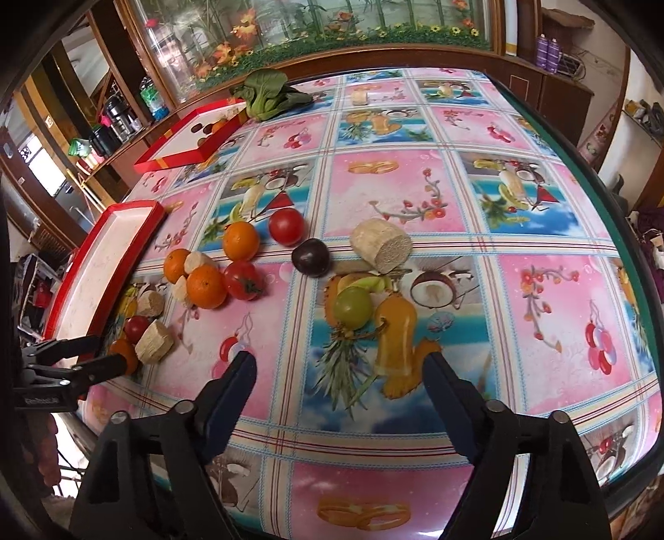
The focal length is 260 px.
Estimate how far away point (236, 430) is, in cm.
14.5
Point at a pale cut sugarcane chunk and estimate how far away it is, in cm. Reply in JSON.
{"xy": [384, 244], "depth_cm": 16.5}
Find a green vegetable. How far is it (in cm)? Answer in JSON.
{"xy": [266, 92], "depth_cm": 34.5}
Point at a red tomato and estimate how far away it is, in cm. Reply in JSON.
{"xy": [245, 282], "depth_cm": 17.9}
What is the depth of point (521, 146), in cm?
24.0
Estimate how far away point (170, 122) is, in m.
1.015
